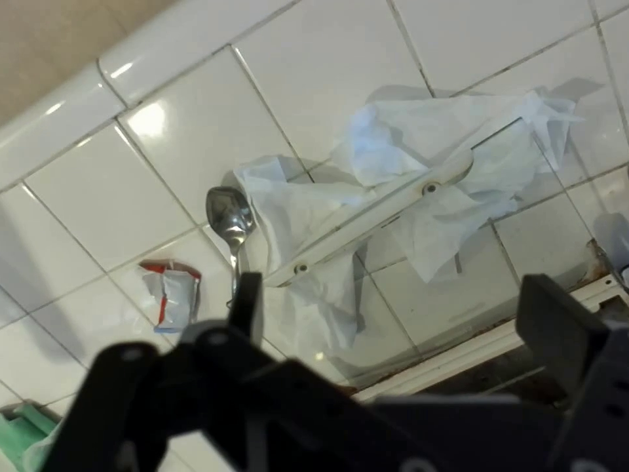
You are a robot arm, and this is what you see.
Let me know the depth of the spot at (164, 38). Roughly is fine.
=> about 14 in
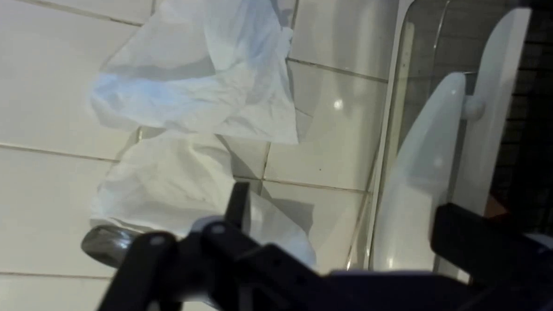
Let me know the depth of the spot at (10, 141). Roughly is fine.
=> about 11 in
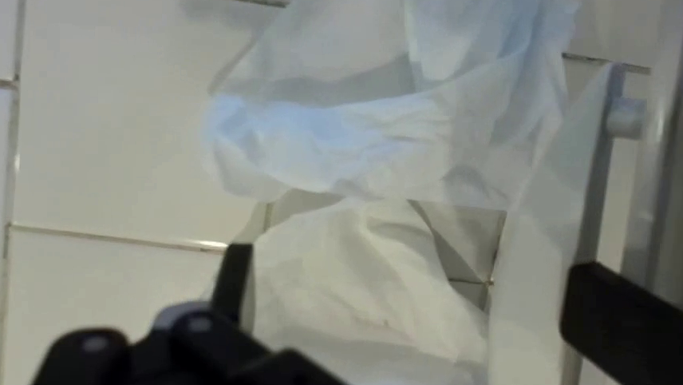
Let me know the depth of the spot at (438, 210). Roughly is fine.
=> about 11 in
